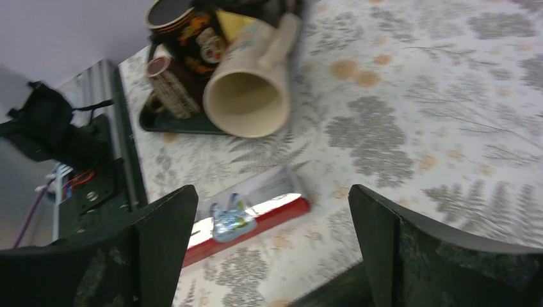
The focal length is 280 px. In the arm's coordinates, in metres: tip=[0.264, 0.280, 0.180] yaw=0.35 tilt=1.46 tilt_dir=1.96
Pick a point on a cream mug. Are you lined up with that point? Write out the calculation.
Cream mug: pixel (246, 92)
Where the gripper would land if lowered vertically: (323, 260)
Gap right in the picture ≈ -0.067 m
Gap up in the picture ≈ 0.193 m
Picture right, in the arm's axes = (cos(yaw), sin(yaw)) = (cos(0.35), sin(0.35)) = (0.939, 0.343)
Picture up, in the arm's axes = (-sin(yaw), cos(yaw)) = (-0.343, 0.939)
Move = gap right · picture right + gap up · picture up = -0.067 · (0.939, 0.343) + 0.193 · (-0.343, 0.939) = (-0.129, 0.158) m
Target = tip + move = (0.264, 0.280) + (-0.129, 0.158) = (0.135, 0.438) m
Distance to move = √((-0.129)² + 0.158²) = 0.204 m
Lined up (within 0.02 m)? 0.204 ≥ 0.02, so no
